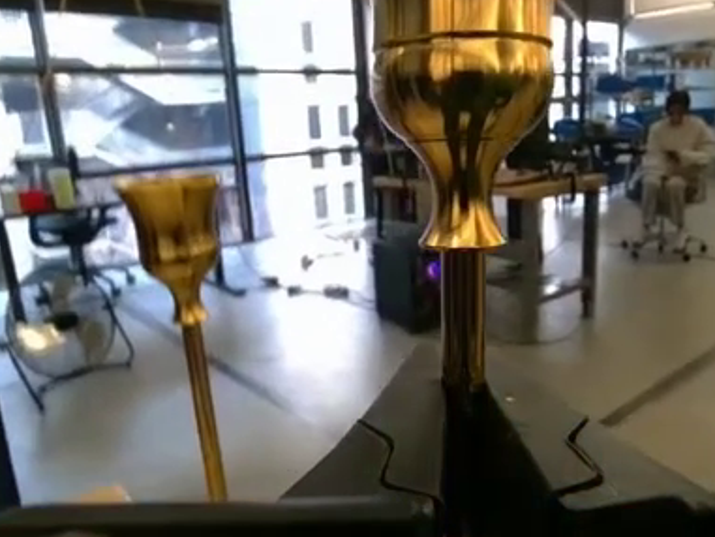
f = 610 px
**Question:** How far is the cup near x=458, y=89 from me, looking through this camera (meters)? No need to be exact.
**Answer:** about 0.07 m

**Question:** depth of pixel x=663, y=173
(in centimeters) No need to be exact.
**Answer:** about 442 cm

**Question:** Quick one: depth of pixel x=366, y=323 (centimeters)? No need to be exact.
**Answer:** about 370 cm

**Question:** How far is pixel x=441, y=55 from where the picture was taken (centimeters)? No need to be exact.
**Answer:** about 7 cm

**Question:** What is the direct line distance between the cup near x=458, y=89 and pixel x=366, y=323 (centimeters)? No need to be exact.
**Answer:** about 364 cm

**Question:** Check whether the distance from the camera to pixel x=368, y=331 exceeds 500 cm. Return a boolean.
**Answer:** false

